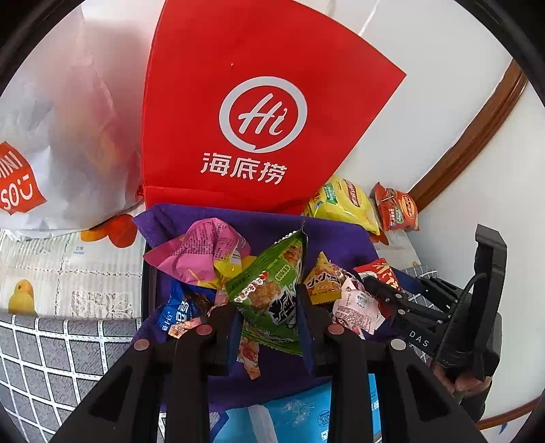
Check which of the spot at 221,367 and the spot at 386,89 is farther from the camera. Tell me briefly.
Probably the spot at 386,89.
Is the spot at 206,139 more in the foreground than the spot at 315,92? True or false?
False.
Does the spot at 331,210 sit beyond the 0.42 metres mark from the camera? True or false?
False.
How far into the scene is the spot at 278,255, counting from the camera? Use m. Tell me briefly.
Roughly 0.117 metres.
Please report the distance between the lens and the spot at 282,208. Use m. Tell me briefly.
Approximately 0.287 metres.
